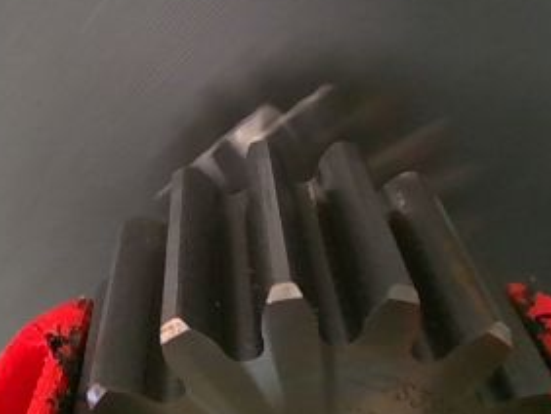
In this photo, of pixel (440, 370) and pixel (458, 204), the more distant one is pixel (458, 204).
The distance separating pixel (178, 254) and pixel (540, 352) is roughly 4.0 centimetres.
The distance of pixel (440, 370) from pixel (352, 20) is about 6.6 centimetres.
